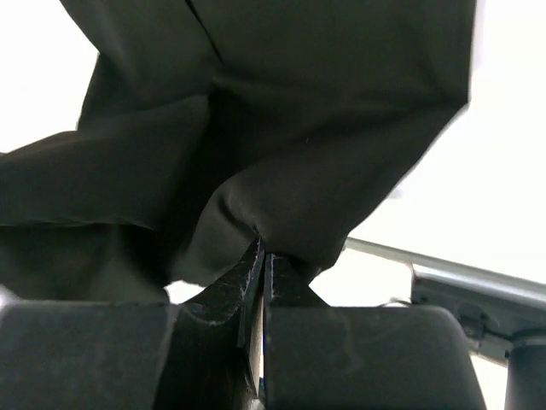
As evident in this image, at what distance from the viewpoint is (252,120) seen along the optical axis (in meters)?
0.208

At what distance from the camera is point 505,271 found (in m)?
0.213

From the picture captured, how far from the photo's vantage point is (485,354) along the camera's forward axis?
265 millimetres

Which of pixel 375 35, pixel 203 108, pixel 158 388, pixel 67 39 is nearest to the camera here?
pixel 158 388

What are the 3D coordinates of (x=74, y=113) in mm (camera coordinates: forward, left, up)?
(363, 225, 98)

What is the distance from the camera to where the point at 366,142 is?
0.557 ft

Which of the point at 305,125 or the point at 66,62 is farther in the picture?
the point at 66,62

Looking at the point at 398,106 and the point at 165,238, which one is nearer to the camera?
the point at 398,106

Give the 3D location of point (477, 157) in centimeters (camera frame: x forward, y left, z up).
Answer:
(17.2, -10.2, 2.3)

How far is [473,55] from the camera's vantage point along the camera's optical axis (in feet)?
0.463

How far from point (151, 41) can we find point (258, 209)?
0.439 feet

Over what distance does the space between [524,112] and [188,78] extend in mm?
183

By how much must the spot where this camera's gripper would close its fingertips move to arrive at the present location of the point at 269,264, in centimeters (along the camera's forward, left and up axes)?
(-4.0, -0.2, -0.1)

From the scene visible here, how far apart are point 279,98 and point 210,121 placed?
53 millimetres

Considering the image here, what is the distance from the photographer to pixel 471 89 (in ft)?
0.495

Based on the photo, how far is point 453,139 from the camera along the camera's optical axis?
0.563 feet

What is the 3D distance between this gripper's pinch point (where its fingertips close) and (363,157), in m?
0.066

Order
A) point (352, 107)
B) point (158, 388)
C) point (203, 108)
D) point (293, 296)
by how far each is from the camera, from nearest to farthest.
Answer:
point (158, 388), point (293, 296), point (352, 107), point (203, 108)

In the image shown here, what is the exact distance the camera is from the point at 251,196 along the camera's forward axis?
0.162 metres

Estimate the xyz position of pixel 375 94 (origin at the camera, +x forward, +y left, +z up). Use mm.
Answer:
(165, -47, 54)

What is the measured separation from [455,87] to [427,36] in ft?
0.090

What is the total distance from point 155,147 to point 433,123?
0.523ft

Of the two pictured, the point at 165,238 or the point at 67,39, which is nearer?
the point at 165,238

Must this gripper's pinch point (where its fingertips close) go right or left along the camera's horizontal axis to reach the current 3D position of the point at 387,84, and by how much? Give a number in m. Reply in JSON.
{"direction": "right", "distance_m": 0.057}

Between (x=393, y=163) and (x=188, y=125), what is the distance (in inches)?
5.04

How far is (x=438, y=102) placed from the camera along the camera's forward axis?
0.160 metres

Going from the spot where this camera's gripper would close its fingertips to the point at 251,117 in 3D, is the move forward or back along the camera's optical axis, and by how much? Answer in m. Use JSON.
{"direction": "forward", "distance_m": 0.059}
